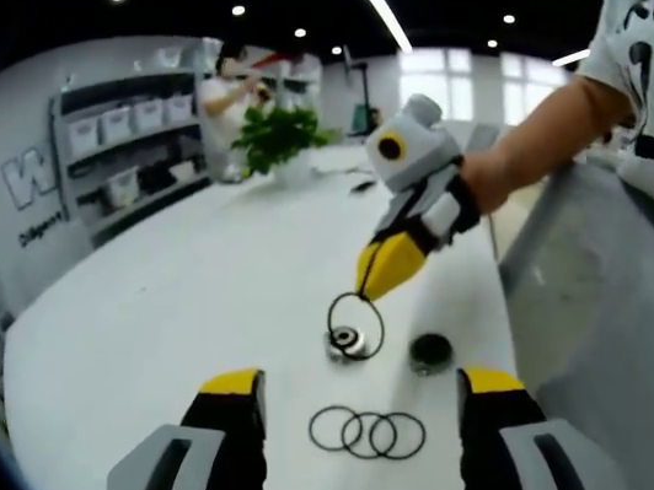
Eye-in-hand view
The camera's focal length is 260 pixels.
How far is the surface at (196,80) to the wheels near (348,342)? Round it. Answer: approximately 269 centimetres
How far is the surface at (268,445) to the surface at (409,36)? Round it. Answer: approximately 572 centimetres
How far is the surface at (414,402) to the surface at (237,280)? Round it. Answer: approximately 31 centimetres
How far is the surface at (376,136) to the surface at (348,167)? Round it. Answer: approximately 89 centimetres
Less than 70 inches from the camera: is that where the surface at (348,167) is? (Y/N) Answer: Y
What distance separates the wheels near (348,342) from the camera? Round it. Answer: approximately 23 centimetres
